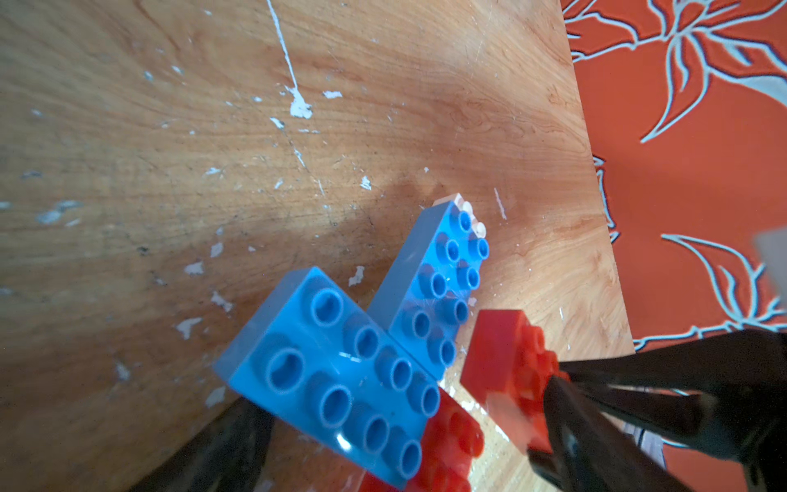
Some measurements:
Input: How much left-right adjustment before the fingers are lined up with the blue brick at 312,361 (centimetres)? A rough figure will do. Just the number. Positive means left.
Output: 2
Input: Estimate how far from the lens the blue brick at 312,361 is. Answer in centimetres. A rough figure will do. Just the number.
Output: 7
